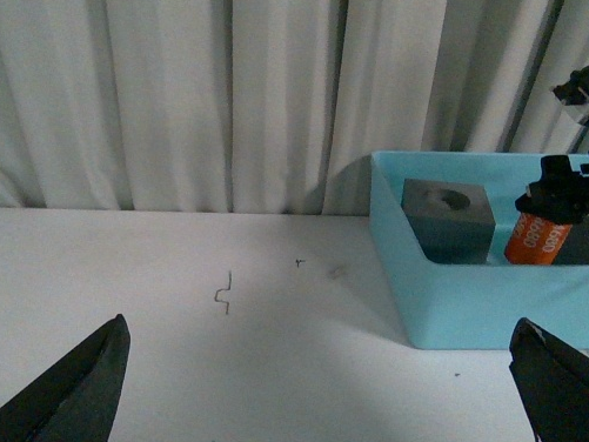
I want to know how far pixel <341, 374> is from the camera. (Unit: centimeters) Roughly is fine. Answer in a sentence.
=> Pixel <341, 374> sits 41 centimeters from the camera.
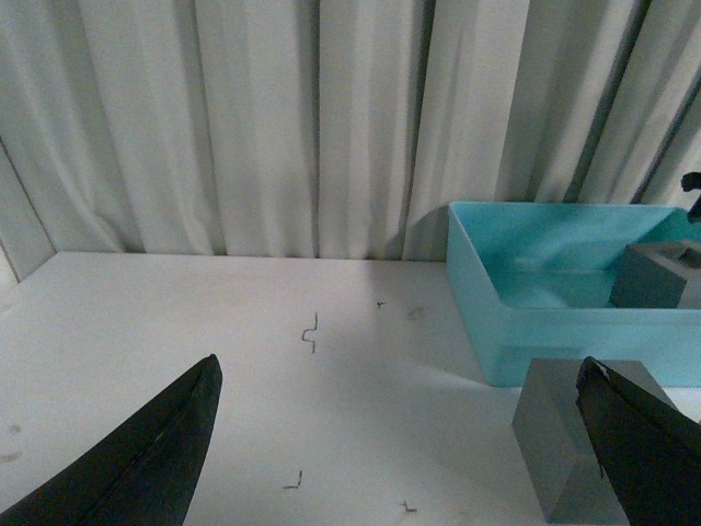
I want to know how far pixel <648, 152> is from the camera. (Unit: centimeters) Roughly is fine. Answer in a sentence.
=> Pixel <648, 152> sits 54 centimeters from the camera.
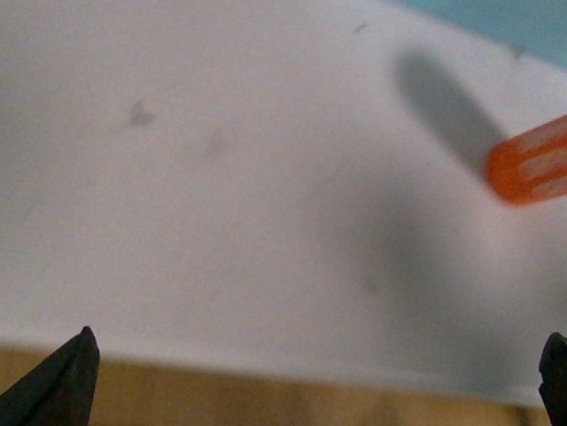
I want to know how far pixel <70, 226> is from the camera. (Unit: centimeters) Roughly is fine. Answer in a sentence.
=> Pixel <70, 226> sits 26 centimeters from the camera.
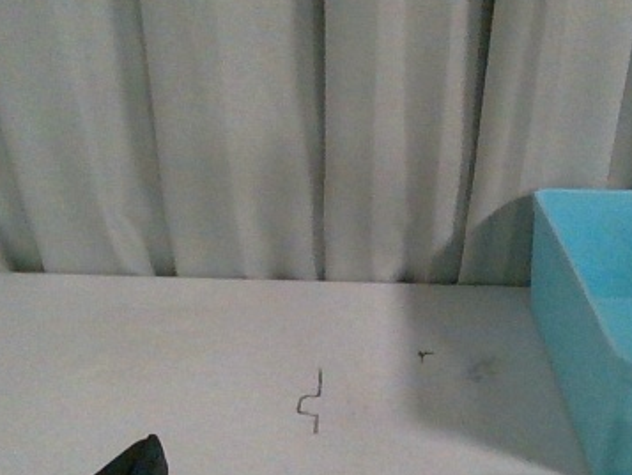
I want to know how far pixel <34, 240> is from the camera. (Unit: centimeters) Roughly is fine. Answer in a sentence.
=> Pixel <34, 240> sits 64 centimeters from the camera.
